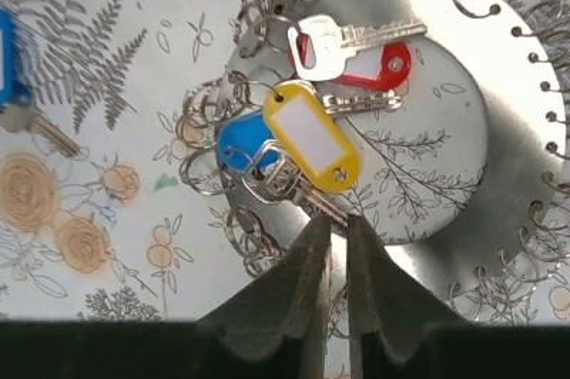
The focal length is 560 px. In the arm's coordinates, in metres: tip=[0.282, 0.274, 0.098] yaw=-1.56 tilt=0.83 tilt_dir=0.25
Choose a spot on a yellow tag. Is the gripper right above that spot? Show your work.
Yellow tag: pixel (299, 121)
Going straight down, the gripper lands at: (392, 189)
Error right in the image ~ -0.036 m
Error up in the image ~ 0.027 m
Image right, in the arm's axes = (cos(yaw), sin(yaw)) = (cos(-1.56), sin(-1.56)) = (0.011, -1.000)
Image up, in the arm's axes = (-sin(yaw), cos(yaw)) = (1.000, 0.011)
Move = error right * image right + error up * image up = -0.036 * (0.011, -1.000) + 0.027 * (1.000, 0.011) = (0.027, 0.036) m
Target = tip + move = (0.282, 0.274) + (0.027, 0.036) = (0.309, 0.310) m
Length of the move = sqrt(0.027**2 + 0.036**2) = 0.045 m
Lined up (within 0.02 m)? 0.045 >= 0.02, so no
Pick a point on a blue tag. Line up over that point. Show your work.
Blue tag: pixel (242, 136)
Going straight down, the gripper lands at: (392, 189)
Error right in the image ~ -0.058 m
Error up in the image ~ 0.022 m
Image right, in the arm's axes = (cos(yaw), sin(yaw)) = (cos(-1.56), sin(-1.56)) = (0.011, -1.000)
Image up, in the arm's axes = (-sin(yaw), cos(yaw)) = (1.000, 0.011)
Move = error right * image right + error up * image up = -0.058 * (0.011, -1.000) + 0.022 * (1.000, 0.011) = (0.021, 0.058) m
Target = tip + move = (0.282, 0.274) + (0.021, 0.058) = (0.303, 0.332) m
Length of the move = sqrt(0.021**2 + 0.058**2) = 0.062 m
Lined up already (within 0.02 m)? 0.062 >= 0.02, so no
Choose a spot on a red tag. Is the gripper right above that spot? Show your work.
Red tag: pixel (378, 67)
Going straight down, the gripper lands at: (392, 189)
Error right in the image ~ -0.004 m
Error up in the image ~ 0.049 m
Image right, in the arm's axes = (cos(yaw), sin(yaw)) = (cos(-1.56), sin(-1.56)) = (0.011, -1.000)
Image up, in the arm's axes = (-sin(yaw), cos(yaw)) = (1.000, 0.011)
Move = error right * image right + error up * image up = -0.004 * (0.011, -1.000) + 0.049 * (1.000, 0.011) = (0.049, 0.005) m
Target = tip + move = (0.282, 0.274) + (0.049, 0.005) = (0.331, 0.279) m
Length of the move = sqrt(0.049**2 + 0.005**2) = 0.049 m
Lined up (within 0.02 m)? 0.049 >= 0.02, so no
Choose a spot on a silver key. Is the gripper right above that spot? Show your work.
Silver key: pixel (14, 117)
Going straight down, the gripper lands at: (392, 189)
Error right in the image ~ -0.186 m
Error up in the image ~ 0.029 m
Image right, in the arm's axes = (cos(yaw), sin(yaw)) = (cos(-1.56), sin(-1.56)) = (0.011, -1.000)
Image up, in the arm's axes = (-sin(yaw), cos(yaw)) = (1.000, 0.011)
Move = error right * image right + error up * image up = -0.186 * (0.011, -1.000) + 0.029 * (1.000, 0.011) = (0.027, 0.186) m
Target = tip + move = (0.282, 0.274) + (0.027, 0.186) = (0.309, 0.460) m
Length of the move = sqrt(0.027**2 + 0.186**2) = 0.188 m
Lined up (within 0.02 m)? 0.188 >= 0.02, so no
